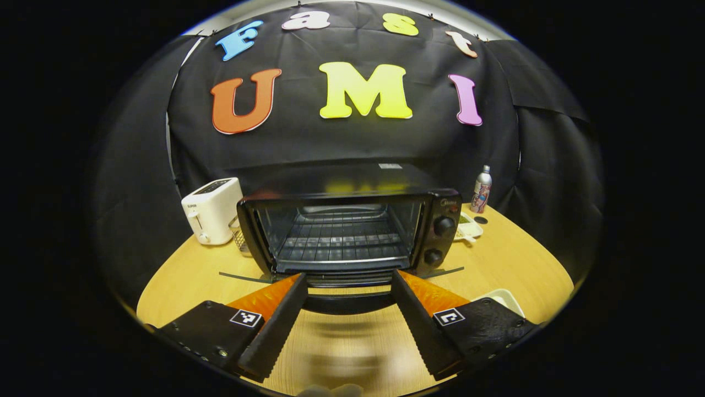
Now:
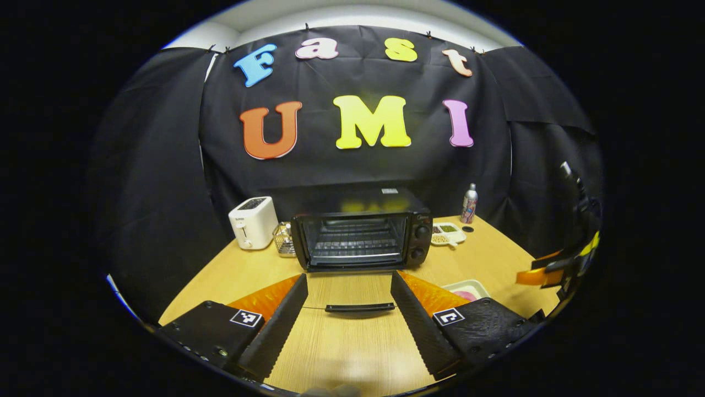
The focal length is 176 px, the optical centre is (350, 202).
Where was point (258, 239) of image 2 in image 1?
[216, 231]
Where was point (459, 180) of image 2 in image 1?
[466, 163]
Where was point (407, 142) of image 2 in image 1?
[408, 114]
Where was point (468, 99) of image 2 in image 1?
[475, 78]
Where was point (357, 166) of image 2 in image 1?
[345, 140]
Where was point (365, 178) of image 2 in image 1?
[356, 154]
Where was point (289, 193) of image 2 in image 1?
[261, 173]
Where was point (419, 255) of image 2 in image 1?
[437, 260]
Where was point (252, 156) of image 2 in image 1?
[220, 132]
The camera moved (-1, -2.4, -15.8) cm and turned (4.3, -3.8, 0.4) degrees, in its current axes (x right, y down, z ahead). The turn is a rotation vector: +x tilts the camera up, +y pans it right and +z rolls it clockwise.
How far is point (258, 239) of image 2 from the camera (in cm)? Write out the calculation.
Match in image 1: (216, 231)
Lens distortion: too large to triangulate
Estimated depth ≈ 52.5 cm
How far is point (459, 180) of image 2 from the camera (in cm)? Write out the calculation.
Match in image 1: (466, 163)
Lens distortion: too large to triangulate
Estimated depth ≈ 78.0 cm
